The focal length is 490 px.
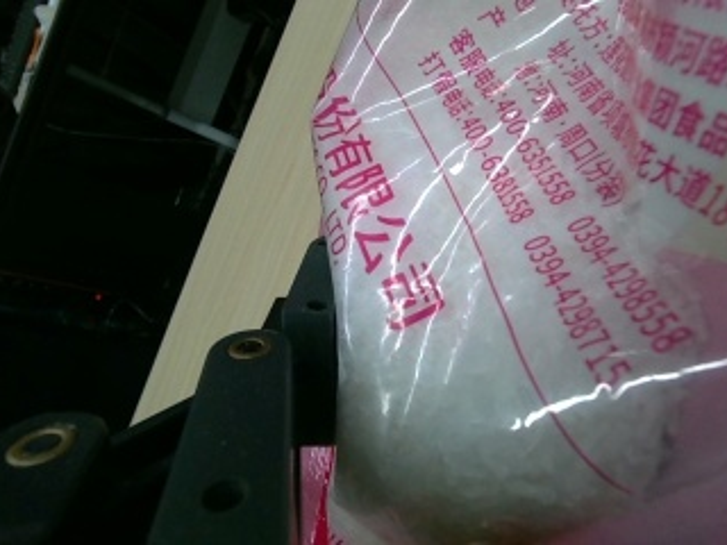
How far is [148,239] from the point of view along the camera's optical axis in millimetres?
1618

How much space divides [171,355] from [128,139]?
48.80 inches

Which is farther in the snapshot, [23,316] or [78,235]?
[78,235]

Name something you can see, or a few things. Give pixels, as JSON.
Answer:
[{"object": "bag", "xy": [605, 282]}]

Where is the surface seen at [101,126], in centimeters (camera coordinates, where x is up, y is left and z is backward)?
(41.7, 74.2, -144.7)

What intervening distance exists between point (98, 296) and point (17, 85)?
633 millimetres

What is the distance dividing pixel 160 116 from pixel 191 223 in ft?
1.168

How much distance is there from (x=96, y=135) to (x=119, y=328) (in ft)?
1.878

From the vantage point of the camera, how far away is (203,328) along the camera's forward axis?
0.435 metres

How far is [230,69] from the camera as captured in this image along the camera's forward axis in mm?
1489

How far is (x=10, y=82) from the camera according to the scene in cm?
121.4

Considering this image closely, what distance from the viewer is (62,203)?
1.468 meters

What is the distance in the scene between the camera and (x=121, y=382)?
4.679 feet

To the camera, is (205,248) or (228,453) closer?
(228,453)

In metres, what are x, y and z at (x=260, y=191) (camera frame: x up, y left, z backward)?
(0.067, 0.086, -0.419)

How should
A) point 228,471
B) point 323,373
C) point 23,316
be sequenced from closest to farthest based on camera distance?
point 228,471, point 323,373, point 23,316

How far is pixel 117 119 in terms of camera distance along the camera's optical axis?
1.452 meters

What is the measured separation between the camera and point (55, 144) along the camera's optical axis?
1.405 m
